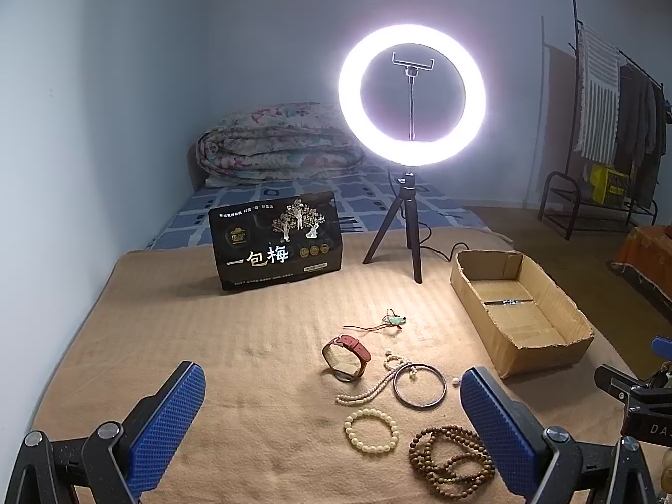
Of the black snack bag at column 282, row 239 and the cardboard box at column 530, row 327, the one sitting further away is the black snack bag.
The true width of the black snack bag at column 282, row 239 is 15.4 cm.
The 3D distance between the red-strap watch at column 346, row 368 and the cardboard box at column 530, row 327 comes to 32.1 cm.
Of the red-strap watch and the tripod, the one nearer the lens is the red-strap watch.
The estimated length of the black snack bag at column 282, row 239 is 23.7 cm.
